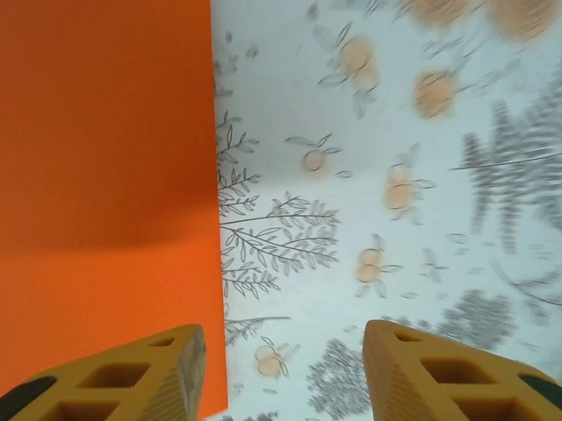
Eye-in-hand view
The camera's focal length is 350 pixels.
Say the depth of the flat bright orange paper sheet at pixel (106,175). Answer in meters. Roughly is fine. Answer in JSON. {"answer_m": 0.12}
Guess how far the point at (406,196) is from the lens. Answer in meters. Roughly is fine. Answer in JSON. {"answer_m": 0.15}
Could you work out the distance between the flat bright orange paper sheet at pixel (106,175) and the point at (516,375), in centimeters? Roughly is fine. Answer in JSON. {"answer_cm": 12}
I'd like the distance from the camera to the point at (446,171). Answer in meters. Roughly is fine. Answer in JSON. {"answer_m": 0.15}
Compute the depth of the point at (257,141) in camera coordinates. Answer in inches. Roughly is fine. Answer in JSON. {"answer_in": 5}
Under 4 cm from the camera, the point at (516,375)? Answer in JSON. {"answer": false}
